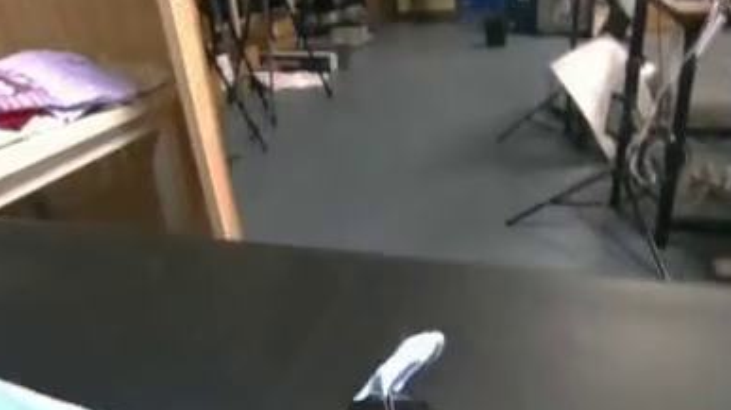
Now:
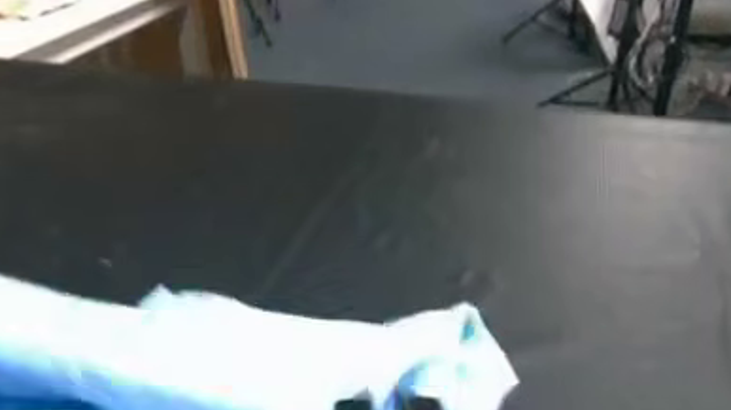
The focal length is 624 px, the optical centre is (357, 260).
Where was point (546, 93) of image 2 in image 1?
[546, 194]
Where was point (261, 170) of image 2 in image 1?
[180, 380]
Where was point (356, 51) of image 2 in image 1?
[352, 155]
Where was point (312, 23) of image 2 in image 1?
[308, 128]
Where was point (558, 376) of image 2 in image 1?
out of view
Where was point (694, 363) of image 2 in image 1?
out of view
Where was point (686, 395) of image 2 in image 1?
out of view
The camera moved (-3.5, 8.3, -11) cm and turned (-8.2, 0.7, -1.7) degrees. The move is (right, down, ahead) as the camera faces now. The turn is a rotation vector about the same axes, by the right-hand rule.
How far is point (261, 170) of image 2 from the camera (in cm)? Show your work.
In image 1: (180, 380)
Lens distortion: small
With the camera's turn undone = (180, 380) rotated by (8.2, -0.7, 1.7) degrees = (173, 284)
Shift in y = 284 − 170 = 114 px
Pixels from centre = 284 − 260 = 24 px
Depth = (focal length × move down − pixels from centre × move ahead) ÷ shift = (624 × 8.3 − 24 × (-11)) ÷ 114 = (5179.2 − (-264)) ÷ 114 = 5443.2 ÷ 114 = 47.7 cm
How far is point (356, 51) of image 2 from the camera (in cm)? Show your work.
In image 1: (352, 155)
Lens distortion: small
With the camera's turn undone = (352, 155) rotated by (8.2, -0.7, 1.7) degrees = (349, 60)
Shift in y = 60 − 51 = 9 px, too small to triangulate
Estimated depth ≈ 319.2 cm
